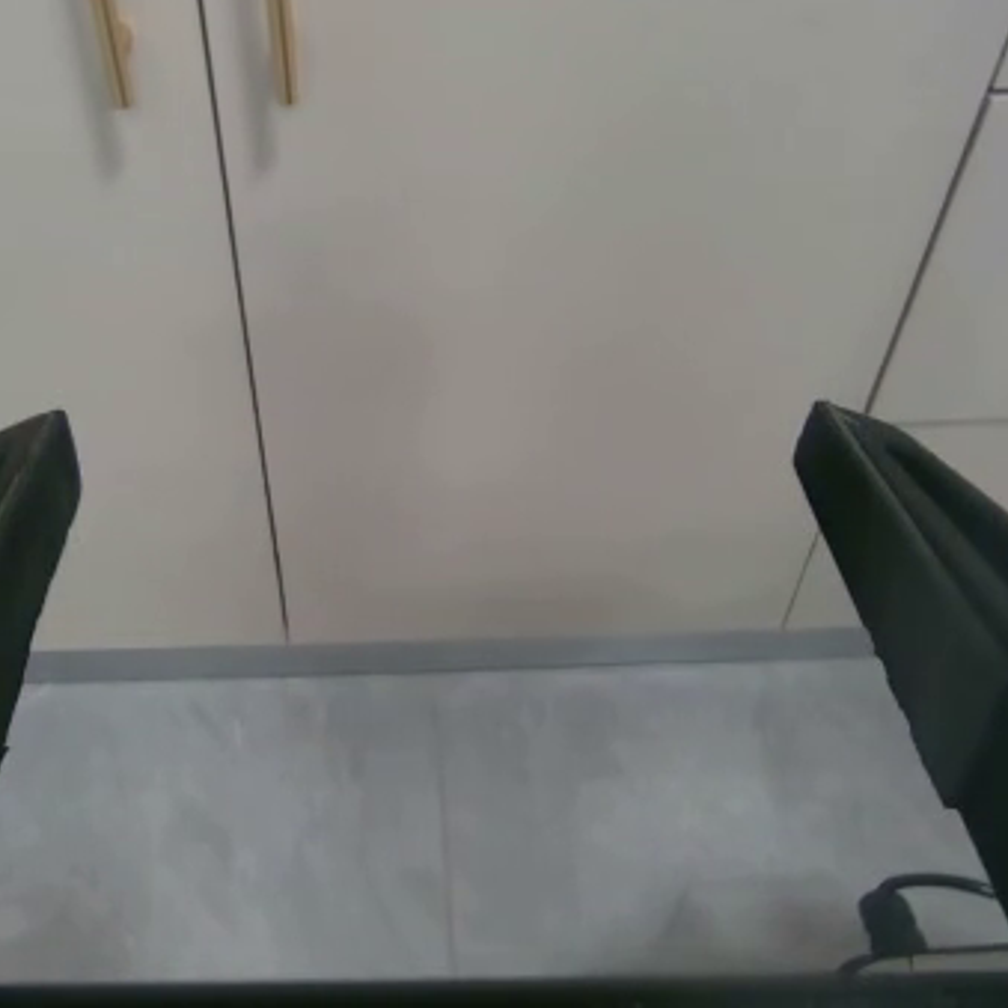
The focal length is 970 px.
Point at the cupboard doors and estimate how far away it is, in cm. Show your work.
Pixel: (405, 266)
Edge pixels: (251, 288), (905, 288)
Apparent span = 905 − 251 = 654 px
Real span ≈ 38.3 cm
Depth = focal length × real span / apparent span = 970 × 38.3 / 654 = 56.8 cm
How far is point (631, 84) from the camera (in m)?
0.481
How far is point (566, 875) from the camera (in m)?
0.737
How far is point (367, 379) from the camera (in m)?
0.599
